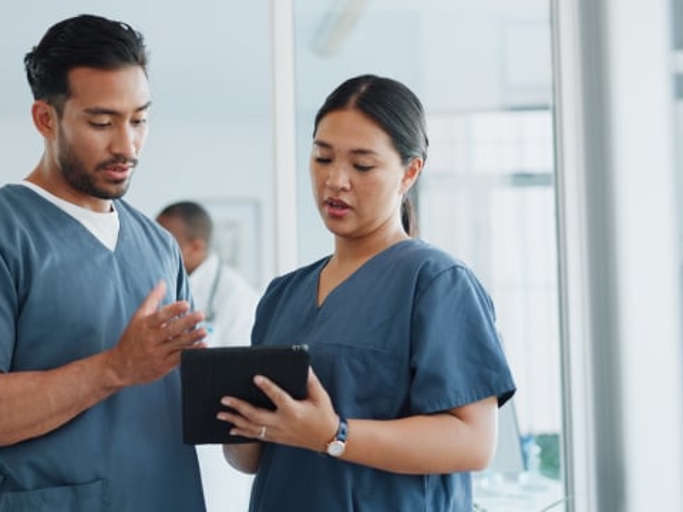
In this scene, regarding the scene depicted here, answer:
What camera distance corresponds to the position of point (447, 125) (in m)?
2.92

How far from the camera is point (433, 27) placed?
9.56 ft

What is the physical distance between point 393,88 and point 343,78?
1.34 metres

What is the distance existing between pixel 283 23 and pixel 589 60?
0.84 meters

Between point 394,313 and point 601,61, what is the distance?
1.68 meters

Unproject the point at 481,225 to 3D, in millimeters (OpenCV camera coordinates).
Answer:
(391, -85, 2946)

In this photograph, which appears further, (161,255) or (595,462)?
(595,462)

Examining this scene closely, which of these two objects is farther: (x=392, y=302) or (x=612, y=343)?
(x=612, y=343)

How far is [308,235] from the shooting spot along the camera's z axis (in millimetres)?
2816

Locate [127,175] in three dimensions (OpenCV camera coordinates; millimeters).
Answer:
(-320, -120, 1572)

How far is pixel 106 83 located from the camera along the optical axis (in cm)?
154

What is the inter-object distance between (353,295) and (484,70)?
5.20ft

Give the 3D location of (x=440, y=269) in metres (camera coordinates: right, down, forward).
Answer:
(0.14, 0.02, 1.44)

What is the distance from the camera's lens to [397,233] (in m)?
1.57

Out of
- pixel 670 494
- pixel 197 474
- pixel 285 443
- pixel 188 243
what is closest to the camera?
pixel 285 443

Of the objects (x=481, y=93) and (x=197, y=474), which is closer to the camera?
(x=197, y=474)

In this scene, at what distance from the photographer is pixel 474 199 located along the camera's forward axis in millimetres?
2944

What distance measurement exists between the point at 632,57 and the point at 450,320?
5.49ft

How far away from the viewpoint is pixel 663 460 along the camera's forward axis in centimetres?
272

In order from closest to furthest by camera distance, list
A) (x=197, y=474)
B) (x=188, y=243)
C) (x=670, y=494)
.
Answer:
(x=197, y=474) → (x=670, y=494) → (x=188, y=243)

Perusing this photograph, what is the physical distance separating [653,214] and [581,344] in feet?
1.34

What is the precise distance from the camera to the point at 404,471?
1.37m

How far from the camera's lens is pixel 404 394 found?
143 centimetres
